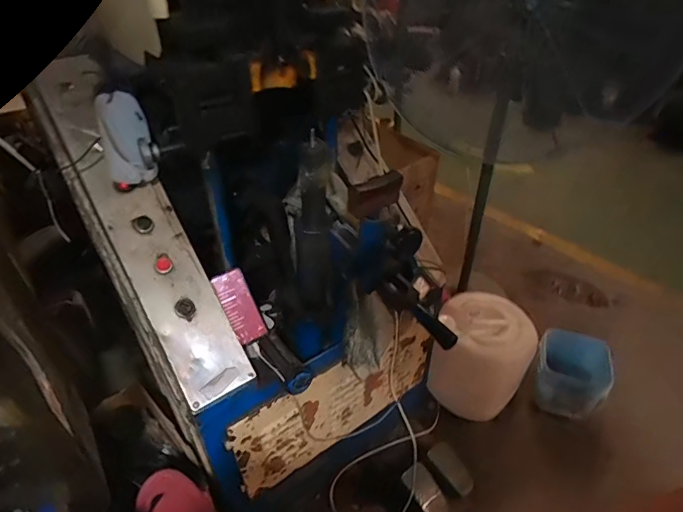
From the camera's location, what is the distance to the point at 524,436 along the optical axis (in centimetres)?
150.7

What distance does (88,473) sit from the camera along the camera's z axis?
2.013ft

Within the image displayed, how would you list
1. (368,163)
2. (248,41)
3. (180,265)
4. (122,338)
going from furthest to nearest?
1. (122,338)
2. (368,163)
3. (180,265)
4. (248,41)

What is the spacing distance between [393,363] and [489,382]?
472 millimetres

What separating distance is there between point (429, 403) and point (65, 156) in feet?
4.161

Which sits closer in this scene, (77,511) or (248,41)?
(77,511)

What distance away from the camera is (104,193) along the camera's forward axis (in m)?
0.809

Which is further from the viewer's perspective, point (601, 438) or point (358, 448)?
point (601, 438)

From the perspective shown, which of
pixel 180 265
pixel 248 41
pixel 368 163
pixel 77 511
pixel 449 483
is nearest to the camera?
pixel 77 511

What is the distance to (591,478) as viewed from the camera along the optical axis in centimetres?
148.9

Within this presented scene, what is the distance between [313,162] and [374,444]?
946mm

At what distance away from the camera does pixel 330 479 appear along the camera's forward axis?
1.274 metres

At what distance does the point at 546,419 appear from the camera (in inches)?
58.40

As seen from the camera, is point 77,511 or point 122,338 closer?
point 77,511

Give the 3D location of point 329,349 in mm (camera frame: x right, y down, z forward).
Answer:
(-27, 204, 946)

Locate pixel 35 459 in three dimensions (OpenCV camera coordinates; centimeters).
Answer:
(-41.4, 27.5, 58.4)

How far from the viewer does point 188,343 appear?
793mm

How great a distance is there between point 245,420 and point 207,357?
0.152 meters

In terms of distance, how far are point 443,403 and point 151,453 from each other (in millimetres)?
934

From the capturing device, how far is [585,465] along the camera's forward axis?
1.484 m

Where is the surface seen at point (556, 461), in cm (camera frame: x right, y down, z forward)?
(74.5, 71.4, 149.8)

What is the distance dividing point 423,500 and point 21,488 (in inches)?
36.92

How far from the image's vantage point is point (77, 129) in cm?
80.2
